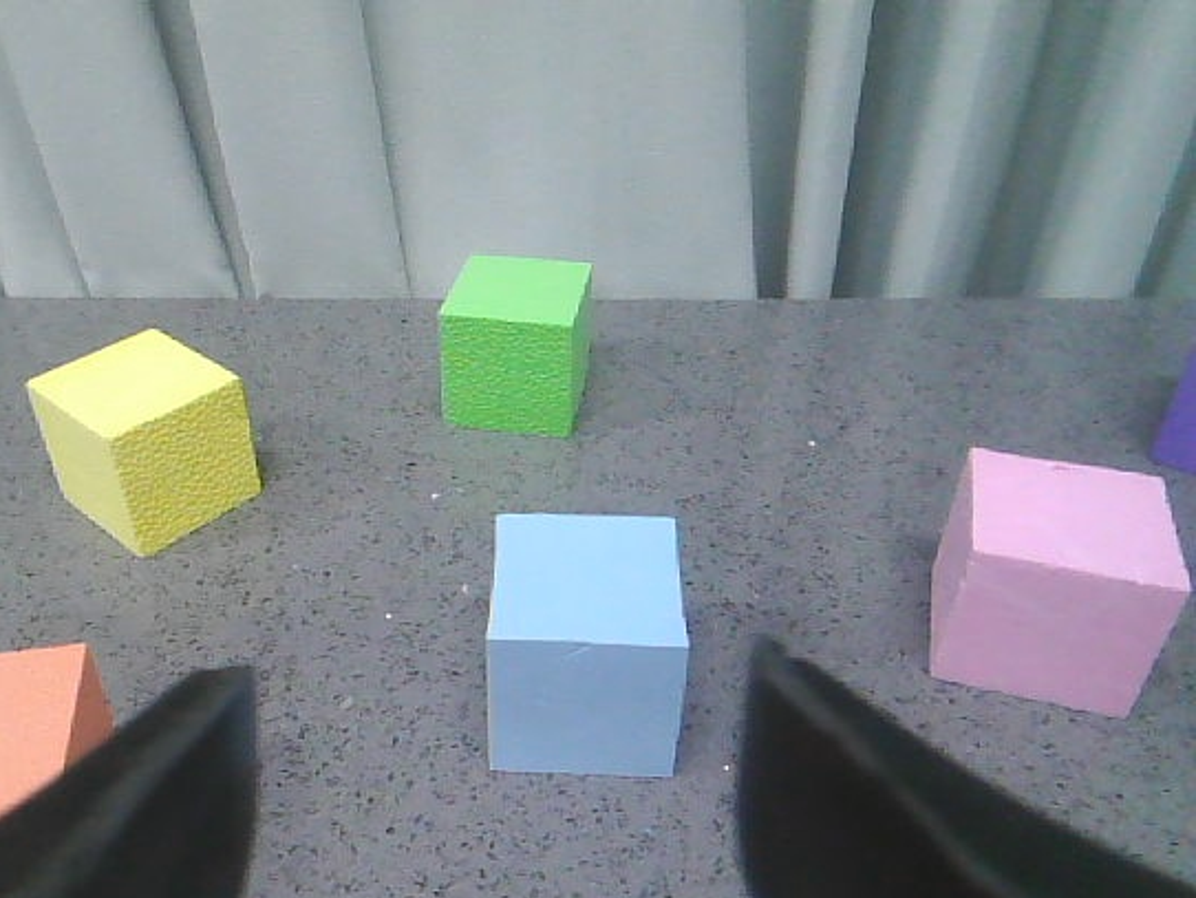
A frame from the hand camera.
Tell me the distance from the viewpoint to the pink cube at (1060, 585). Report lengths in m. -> 0.342
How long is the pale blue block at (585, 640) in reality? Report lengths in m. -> 0.083
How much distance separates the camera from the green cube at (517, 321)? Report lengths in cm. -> 47.0
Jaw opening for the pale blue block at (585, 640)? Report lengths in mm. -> 58
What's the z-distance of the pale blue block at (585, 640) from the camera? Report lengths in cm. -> 31.6
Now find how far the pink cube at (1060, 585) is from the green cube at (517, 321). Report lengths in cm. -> 23.4
